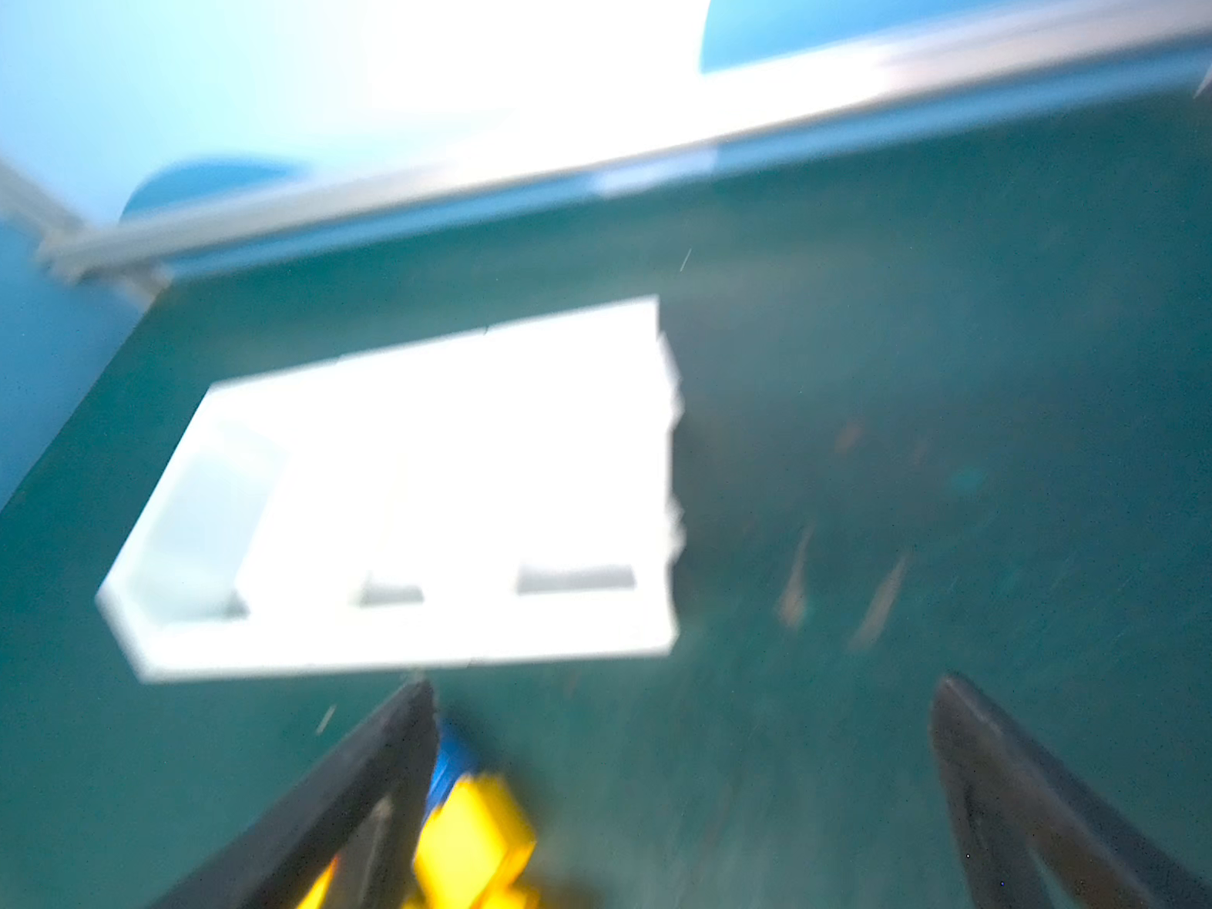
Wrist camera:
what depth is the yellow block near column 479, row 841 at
24.9 cm.

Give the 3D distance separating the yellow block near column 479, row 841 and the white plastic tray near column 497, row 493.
18.8 cm.

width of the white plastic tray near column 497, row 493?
20.0 cm.

